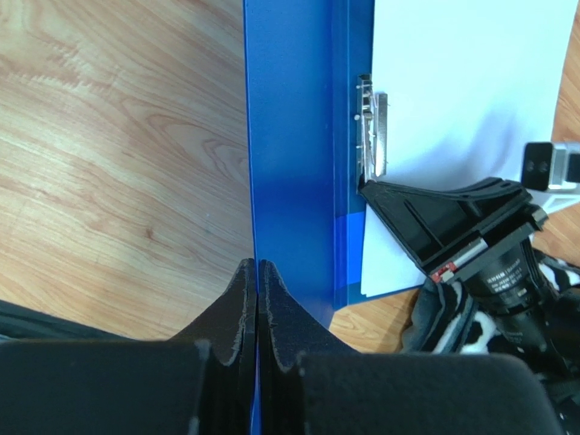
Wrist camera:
The actual length of the metal clip at column 371, row 101 is close to 3.2 inches.
The picture puts the metal clip at column 371, row 101 at a depth of 12.7 inches.
